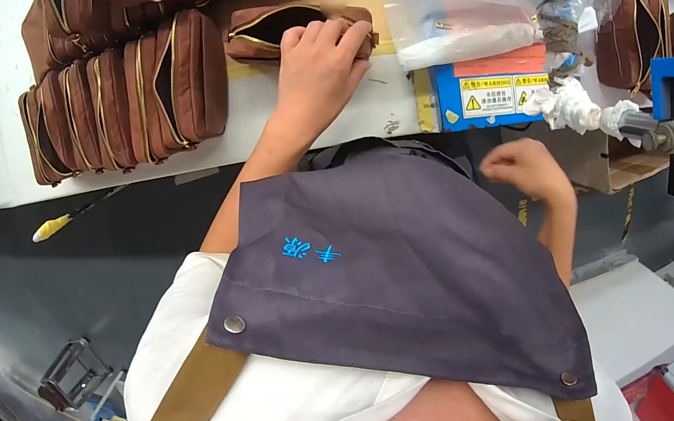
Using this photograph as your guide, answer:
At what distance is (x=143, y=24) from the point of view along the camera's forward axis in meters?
0.37

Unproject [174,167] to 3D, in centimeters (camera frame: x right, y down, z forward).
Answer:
(-28.2, -6.8, 53.1)

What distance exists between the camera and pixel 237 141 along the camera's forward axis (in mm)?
520

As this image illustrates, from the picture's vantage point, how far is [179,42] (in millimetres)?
363

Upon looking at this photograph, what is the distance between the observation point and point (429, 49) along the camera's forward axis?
15.77 inches

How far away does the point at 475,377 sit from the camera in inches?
5.91

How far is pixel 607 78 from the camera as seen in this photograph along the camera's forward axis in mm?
415

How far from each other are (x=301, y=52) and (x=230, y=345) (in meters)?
0.28

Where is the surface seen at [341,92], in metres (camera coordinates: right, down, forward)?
(0.004, -0.123, 0.336)

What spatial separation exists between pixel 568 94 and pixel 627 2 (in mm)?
291

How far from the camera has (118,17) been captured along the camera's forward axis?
344 mm

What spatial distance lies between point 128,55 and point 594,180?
1009mm

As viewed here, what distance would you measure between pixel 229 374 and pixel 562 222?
39.6cm

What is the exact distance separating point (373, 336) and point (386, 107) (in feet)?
1.31

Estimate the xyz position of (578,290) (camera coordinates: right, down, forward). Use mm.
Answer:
(1101, 413, 1231)

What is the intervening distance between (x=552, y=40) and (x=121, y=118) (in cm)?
56.5

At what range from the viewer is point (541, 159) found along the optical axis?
14.49 inches

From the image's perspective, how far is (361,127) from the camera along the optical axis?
51.1 centimetres
